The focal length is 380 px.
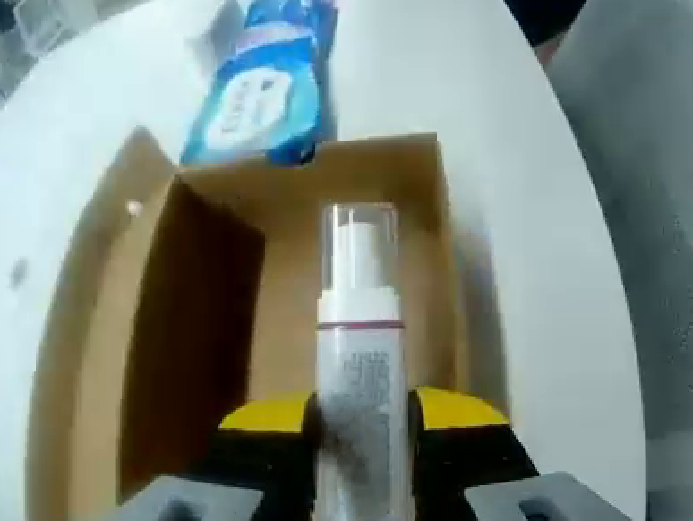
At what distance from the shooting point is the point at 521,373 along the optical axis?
0.671 feet

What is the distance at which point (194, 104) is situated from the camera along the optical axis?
380 mm

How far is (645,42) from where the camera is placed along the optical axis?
0.193 metres

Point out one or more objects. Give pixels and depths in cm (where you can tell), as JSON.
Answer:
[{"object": "clear pump bottle", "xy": [359, 389]}, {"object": "open shoe box", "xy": [181, 335], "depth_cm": 19.9}, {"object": "blue wipes pack", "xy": [265, 76], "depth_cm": 32.1}, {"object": "white table", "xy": [495, 85], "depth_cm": 30.9}]

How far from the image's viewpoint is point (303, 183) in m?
0.212

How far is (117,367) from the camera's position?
166mm

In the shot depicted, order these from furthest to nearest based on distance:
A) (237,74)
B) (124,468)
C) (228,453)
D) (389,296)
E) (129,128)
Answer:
(129,128) > (237,74) > (124,468) > (389,296) > (228,453)

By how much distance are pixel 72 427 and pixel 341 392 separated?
10.36 inches

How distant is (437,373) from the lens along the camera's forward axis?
212mm

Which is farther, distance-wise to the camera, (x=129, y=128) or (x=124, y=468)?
(x=129, y=128)

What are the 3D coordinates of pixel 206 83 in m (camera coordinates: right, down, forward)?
(-0.171, -0.208, 0.397)

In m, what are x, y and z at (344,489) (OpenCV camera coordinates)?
(-0.001, 0.071, 0.101)

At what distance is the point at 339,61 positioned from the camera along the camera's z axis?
0.362 m

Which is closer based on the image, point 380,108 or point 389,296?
point 389,296

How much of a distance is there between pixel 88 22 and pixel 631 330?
419.6 centimetres

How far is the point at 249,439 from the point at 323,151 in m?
0.147

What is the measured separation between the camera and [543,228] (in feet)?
0.791

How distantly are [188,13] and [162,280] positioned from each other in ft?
1.935
